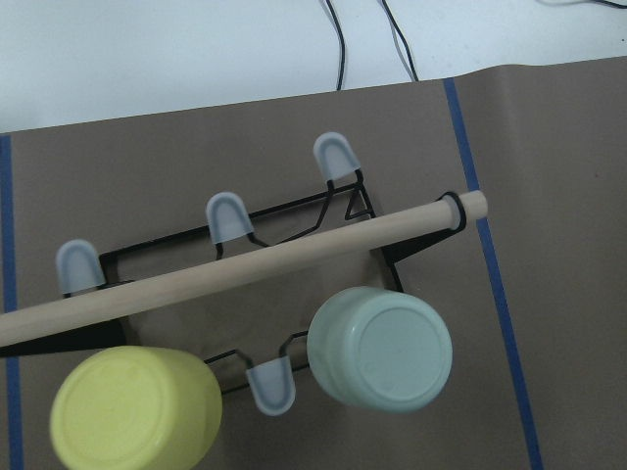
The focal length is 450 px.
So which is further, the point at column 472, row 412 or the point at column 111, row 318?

The point at column 472, row 412.

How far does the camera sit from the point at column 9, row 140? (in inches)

~15.5 in.

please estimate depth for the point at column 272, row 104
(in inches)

~16.4 in.

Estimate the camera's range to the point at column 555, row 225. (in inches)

~16.1 in.

